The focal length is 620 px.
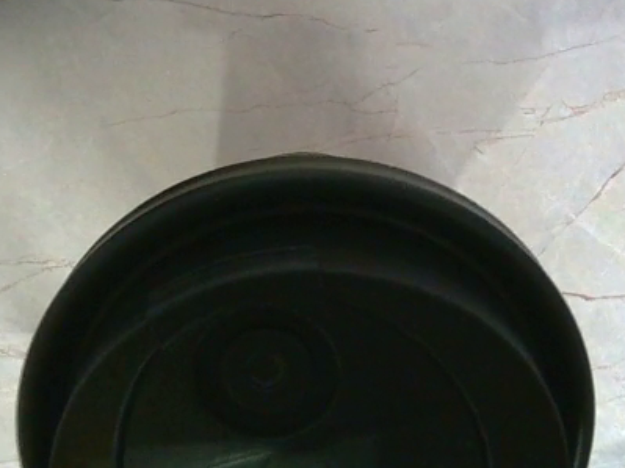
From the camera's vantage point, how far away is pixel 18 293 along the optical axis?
7.97 inches

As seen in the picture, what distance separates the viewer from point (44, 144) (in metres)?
0.190

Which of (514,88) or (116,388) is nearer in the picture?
(116,388)

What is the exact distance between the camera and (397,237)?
0.082 m

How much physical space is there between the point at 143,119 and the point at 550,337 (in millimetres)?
140

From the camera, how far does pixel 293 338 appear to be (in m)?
0.075

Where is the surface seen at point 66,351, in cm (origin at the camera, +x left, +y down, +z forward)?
(3.5, 1.7, 8.8)

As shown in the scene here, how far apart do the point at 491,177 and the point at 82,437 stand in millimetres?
150

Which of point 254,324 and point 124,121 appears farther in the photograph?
point 124,121

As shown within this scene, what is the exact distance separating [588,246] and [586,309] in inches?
0.89

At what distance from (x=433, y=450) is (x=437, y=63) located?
13.3cm

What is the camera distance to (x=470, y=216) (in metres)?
0.084

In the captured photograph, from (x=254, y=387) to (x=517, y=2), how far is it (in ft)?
0.490

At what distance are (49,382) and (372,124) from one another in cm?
12.7

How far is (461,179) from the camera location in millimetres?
193

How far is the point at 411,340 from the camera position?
0.245 feet

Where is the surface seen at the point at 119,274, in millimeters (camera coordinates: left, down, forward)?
(26, 6, 85)

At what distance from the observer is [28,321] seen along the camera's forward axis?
20.5 cm

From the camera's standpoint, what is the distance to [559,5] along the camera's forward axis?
180 mm

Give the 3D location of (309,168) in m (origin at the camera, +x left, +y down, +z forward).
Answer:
(0.000, -0.009, 0.082)
